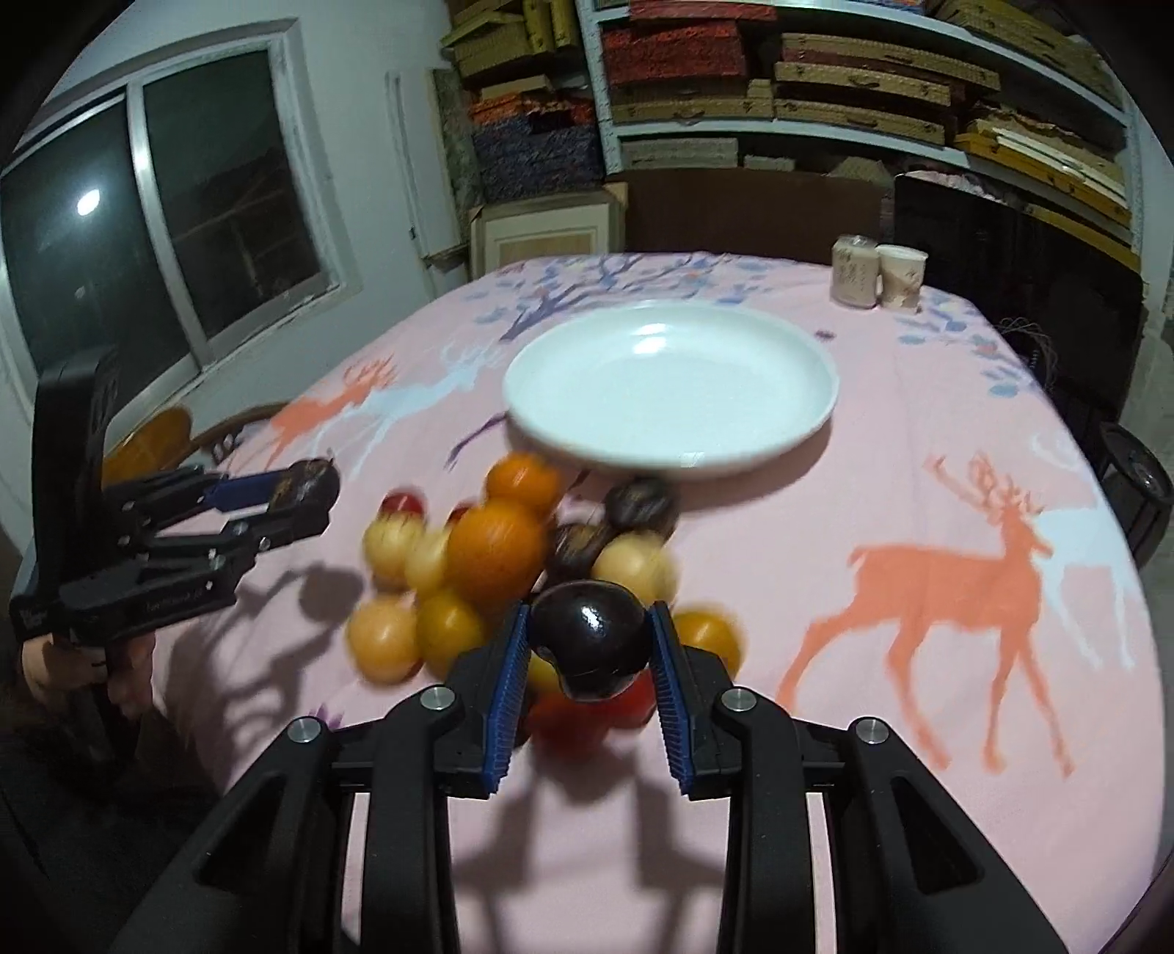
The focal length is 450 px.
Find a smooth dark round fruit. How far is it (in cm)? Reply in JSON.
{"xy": [590, 638], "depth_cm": 10.5}
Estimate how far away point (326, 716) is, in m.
0.18
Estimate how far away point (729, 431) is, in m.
0.30
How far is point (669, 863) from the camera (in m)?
0.12
